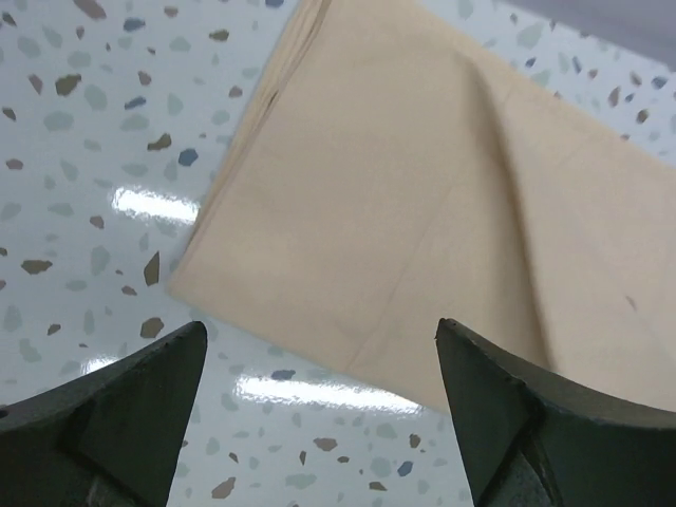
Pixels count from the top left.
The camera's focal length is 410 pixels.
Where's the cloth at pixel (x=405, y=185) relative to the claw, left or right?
My answer: right.
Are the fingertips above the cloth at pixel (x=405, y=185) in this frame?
No.
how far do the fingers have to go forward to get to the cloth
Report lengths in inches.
About 8.0 inches.
